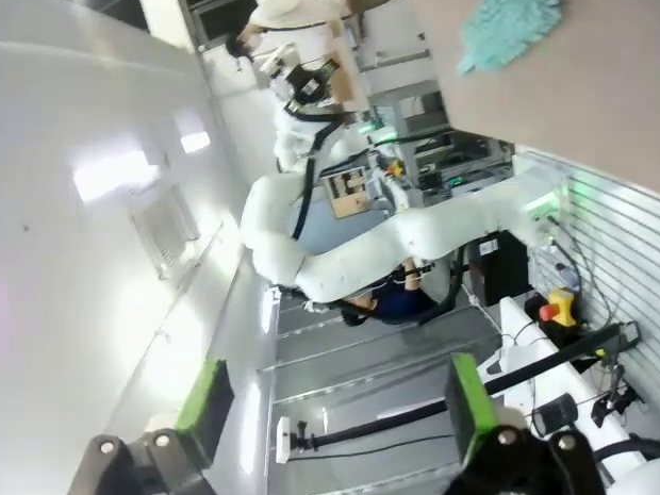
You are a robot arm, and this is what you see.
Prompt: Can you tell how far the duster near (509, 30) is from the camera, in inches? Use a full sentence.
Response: Relative to the camera, the duster near (509, 30) sits at a depth of 20.3in.

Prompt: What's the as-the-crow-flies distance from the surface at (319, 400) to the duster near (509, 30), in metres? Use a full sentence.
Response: The actual distance between the surface at (319, 400) and the duster near (509, 30) is close to 4.236m.

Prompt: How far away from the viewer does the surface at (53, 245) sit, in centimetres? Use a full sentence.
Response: The surface at (53, 245) has a depth from the camera of 188.3cm.

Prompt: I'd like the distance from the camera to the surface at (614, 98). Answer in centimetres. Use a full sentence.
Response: In this image, the depth of the surface at (614, 98) is roughly 35.8cm.

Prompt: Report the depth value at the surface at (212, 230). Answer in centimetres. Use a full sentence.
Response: The distance between the lens and the surface at (212, 230) is 441.4cm.

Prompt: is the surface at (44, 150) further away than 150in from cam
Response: No

